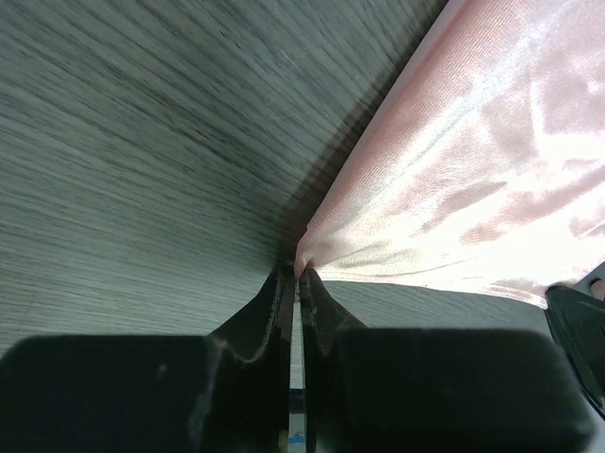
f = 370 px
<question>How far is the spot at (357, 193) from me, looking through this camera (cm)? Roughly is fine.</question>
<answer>~12 centimeters</answer>
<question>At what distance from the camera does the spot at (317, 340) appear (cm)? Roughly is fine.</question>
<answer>~7 centimeters</answer>
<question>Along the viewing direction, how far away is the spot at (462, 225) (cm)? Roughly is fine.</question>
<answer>~16 centimeters</answer>
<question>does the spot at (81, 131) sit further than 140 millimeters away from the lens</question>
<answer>no</answer>
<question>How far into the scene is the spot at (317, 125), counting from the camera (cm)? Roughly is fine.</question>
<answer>~11 centimeters</answer>
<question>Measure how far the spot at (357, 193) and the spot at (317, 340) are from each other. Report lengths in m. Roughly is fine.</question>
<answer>~0.06 meters</answer>
